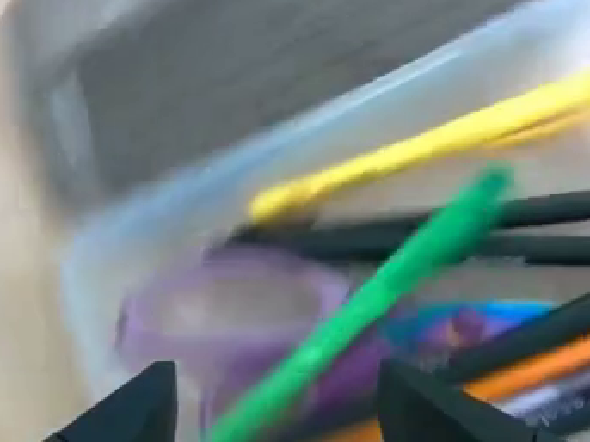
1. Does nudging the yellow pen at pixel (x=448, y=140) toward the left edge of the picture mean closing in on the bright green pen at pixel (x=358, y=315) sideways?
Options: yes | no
yes
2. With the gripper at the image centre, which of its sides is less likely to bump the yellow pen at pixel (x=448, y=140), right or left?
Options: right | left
left
